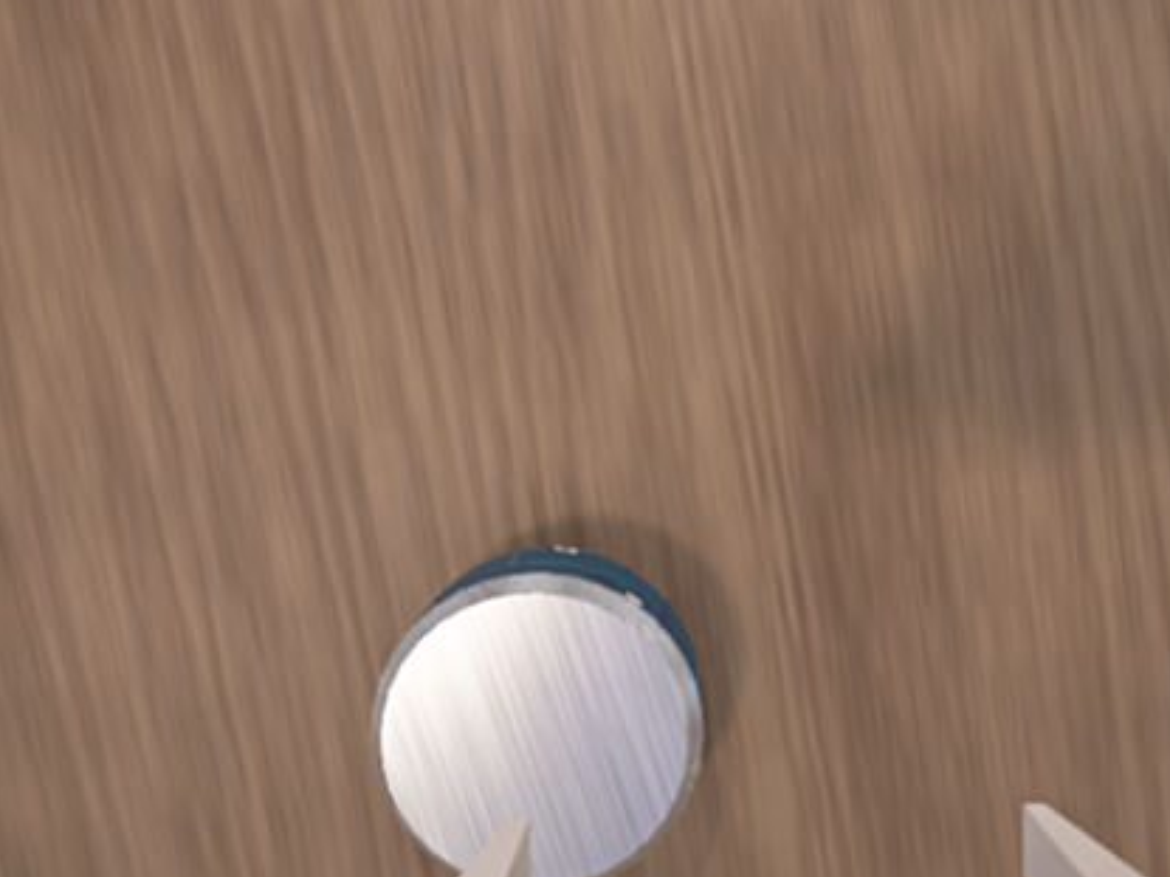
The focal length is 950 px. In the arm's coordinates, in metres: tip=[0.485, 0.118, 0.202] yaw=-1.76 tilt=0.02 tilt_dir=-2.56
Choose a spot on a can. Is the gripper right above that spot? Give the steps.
Can: at (542, 717)
Going straight down, the gripper lands at: (727, 560)
Offset right in the picture: about -0.049 m
Offset up in the picture: about -0.030 m
Picture right, in the arm's axes = (cos(yaw), sin(yaw)) = (cos(-1.76), sin(-1.76)) = (-0.188, -0.982)
Picture up, in the arm's axes = (-sin(yaw), cos(yaw)) = (0.982, -0.188)
Move = offset right * picture right + offset up * picture up = -0.049 * (-0.188, -0.982) + (-0.030) * (0.982, -0.188) = (-0.020, 0.054) m
Goal = tip + move = (0.485, 0.118) + (-0.020, 0.054) = (0.465, 0.172) m
Distance to move = sqrt((-0.020)^2 + 0.054^2) = 0.058 m
Lined up (within 0.02 m)? 0.058 >= 0.02, so no
